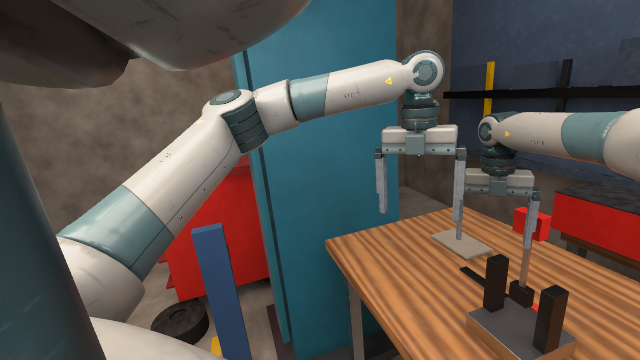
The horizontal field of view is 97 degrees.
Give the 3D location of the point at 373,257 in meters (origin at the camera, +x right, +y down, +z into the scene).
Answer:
(0.233, 0.338, 1.249)

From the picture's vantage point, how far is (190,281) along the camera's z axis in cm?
209.5

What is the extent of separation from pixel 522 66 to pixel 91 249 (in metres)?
2.697

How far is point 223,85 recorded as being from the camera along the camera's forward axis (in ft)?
10.910

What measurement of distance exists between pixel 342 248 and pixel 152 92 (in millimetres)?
2919

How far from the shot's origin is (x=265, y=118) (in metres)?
0.508

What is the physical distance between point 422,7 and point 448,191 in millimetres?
2251

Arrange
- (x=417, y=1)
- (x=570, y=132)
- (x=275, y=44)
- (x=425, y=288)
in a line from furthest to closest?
1. (x=417, y=1)
2. (x=275, y=44)
3. (x=425, y=288)
4. (x=570, y=132)

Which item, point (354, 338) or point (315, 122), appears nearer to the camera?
point (315, 122)

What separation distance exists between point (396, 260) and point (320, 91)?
3.049 feet

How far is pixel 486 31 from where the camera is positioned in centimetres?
250.7

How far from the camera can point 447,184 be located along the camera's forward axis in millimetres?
3586

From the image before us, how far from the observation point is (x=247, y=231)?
2.136 meters

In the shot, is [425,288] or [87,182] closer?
[425,288]

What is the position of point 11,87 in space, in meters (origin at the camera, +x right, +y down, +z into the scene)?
(-2.958, -0.887, 2.744)

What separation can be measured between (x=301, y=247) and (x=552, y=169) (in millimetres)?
2040

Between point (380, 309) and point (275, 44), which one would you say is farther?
point (275, 44)

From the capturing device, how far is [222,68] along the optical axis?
129.01 inches

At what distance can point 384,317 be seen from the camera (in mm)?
923

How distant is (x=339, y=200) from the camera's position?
4.863ft

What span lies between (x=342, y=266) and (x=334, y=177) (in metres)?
0.437

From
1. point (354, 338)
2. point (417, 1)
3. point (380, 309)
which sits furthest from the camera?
point (417, 1)

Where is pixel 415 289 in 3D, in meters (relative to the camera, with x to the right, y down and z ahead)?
(0.345, 0.395, 1.033)
